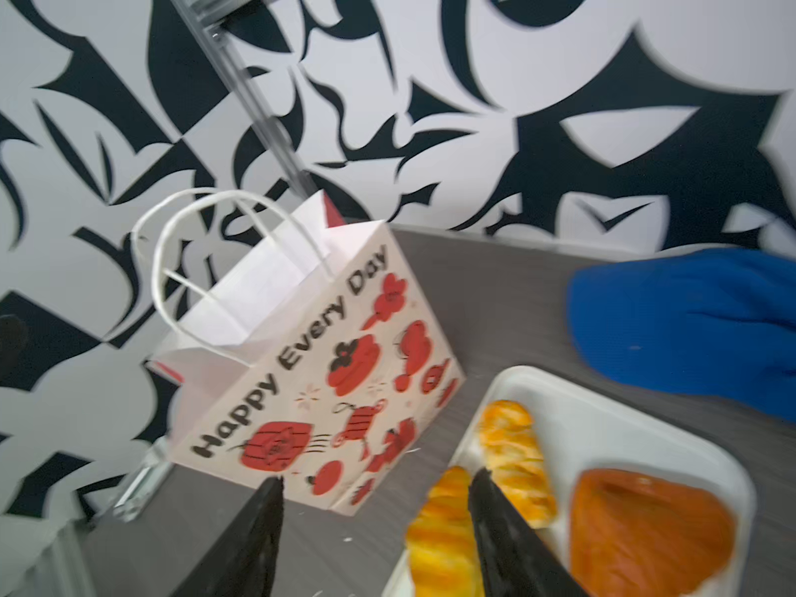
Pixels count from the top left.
Operator: how far left-right is the bag seen at (294,351) relative to the hand
Robot: left: 5.8 cm
Operator: Please report the left/right offset of the loaf seen at (517,454) from the gripper.
Robot: right: 13.7 cm
Operator: how far is the loaf seen at (517,454) in front of gripper along the direction its pointing
Robot: 16.4 cm
Operator: how far ahead along the gripper direction is the bag seen at (294,351)
Robot: 13.7 cm
